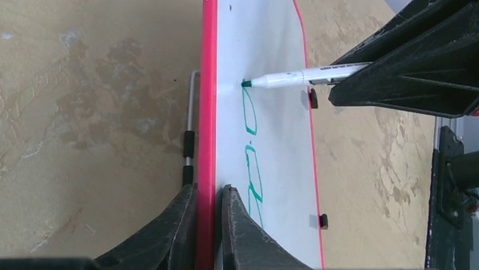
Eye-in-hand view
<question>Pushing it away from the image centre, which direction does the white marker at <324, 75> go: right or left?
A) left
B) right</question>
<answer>B</answer>
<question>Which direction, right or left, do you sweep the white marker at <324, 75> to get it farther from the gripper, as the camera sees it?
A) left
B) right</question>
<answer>B</answer>
